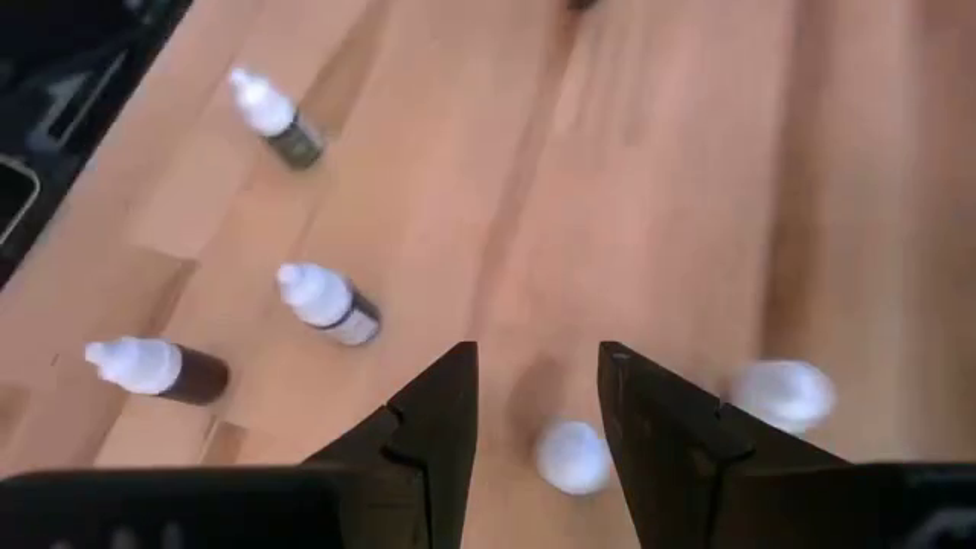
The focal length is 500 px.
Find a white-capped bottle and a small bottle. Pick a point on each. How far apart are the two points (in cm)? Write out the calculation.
White-capped bottle: pixel (157, 368), depth ≈ 15.9 cm
Small bottle: pixel (330, 305), depth ≈ 15.9 cm
Difference in the image plane ≈ 6.0 cm
Depth difference = 15.9 - 15.9 = 0.0 cm
Straight-line distance = sqrt(difference in the image plane^2 + depth difference^2) = sqrt(6.0^2 + 0.0^2) = 6.0 cm
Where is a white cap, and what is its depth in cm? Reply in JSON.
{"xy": [571, 450], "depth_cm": 11.9}
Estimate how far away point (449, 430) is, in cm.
7.2
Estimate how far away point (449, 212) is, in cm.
20.3
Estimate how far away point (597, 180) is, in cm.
19.6
